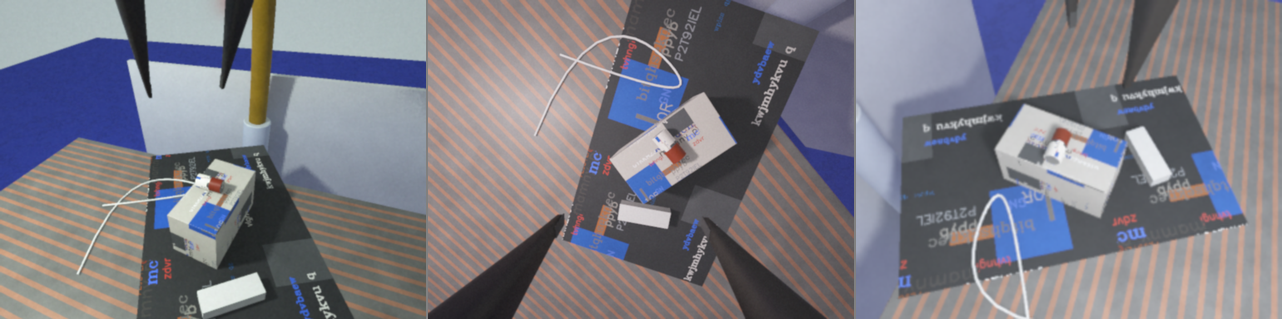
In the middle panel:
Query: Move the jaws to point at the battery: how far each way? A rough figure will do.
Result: 5 centimetres right, 1 centimetre up
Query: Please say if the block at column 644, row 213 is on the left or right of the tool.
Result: right
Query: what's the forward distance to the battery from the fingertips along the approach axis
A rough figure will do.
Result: about 18 centimetres
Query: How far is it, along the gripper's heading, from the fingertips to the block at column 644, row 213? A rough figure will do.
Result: about 27 centimetres
